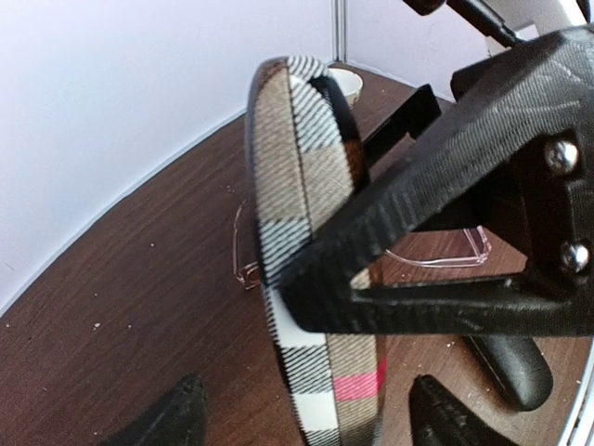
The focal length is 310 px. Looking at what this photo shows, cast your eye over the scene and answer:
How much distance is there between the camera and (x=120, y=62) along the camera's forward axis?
37.5 cm

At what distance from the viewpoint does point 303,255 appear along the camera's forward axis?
66mm

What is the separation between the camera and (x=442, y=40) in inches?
21.71

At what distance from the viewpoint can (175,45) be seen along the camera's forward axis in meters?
0.430

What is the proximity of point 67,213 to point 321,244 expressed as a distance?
54.1cm

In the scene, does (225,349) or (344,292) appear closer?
(344,292)

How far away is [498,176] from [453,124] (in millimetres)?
68

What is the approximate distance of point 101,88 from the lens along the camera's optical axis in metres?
0.374

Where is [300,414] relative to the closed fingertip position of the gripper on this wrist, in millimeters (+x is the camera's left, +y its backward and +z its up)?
(3, 11, -1)

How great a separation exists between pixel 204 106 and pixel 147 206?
0.744 ft

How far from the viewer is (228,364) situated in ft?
1.013

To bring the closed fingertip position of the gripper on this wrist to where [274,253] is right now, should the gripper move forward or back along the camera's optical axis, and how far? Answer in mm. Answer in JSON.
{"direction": "back", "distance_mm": 24}

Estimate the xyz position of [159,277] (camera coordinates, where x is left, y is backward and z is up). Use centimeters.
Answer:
(19.2, -37.8, -5.9)

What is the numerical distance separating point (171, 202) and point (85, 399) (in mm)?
312

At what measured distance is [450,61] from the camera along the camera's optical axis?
0.572 m

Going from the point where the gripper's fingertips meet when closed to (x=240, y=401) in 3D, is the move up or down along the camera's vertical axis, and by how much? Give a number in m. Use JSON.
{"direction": "down", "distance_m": 0.120}

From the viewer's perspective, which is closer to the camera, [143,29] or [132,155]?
[143,29]

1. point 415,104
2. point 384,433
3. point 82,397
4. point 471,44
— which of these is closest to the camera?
point 415,104

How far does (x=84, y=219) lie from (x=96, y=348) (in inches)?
9.71

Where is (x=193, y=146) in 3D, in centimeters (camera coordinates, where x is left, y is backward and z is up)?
(20.6, -53.9, 15.9)

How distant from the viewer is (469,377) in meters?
0.278

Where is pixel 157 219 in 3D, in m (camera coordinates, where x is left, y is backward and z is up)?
(0.224, -0.438, 0.019)

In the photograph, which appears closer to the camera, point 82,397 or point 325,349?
point 325,349

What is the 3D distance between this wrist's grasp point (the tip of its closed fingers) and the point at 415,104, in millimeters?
108

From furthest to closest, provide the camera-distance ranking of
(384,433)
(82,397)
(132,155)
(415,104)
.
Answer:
1. (132,155)
2. (82,397)
3. (384,433)
4. (415,104)

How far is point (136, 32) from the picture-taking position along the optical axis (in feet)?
1.199

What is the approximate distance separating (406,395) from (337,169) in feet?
0.958
